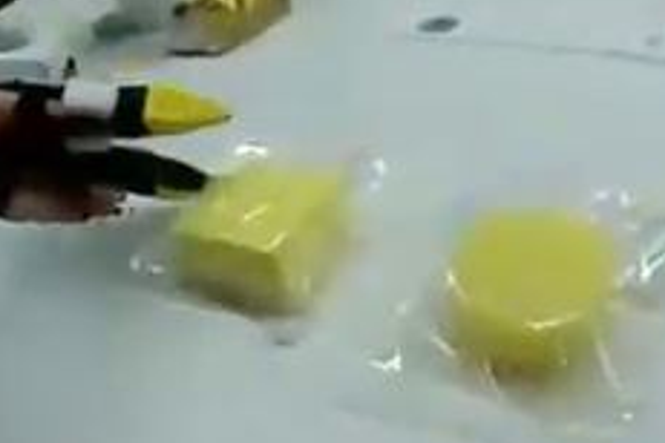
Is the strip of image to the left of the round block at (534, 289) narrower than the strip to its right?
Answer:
no
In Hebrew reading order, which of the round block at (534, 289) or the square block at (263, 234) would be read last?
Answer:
the square block
